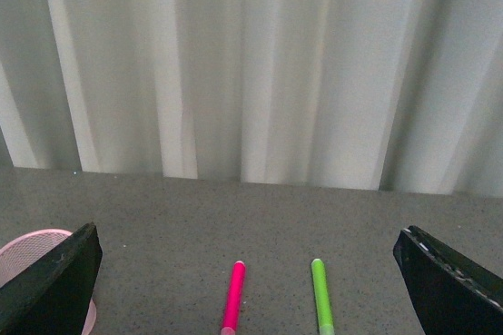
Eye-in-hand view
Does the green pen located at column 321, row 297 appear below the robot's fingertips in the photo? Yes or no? Yes
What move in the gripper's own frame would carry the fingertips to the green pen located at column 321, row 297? 11.7 cm right, 28.0 cm down, 20.1 cm forward
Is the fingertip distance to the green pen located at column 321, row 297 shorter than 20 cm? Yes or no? No
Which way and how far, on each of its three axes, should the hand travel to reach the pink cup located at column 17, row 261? 21.9 cm left, 22.2 cm down, 20.1 cm forward
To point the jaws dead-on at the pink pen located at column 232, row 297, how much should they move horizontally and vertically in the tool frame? 1.5 cm right, 28.3 cm down
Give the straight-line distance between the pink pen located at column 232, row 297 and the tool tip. 34.9 cm
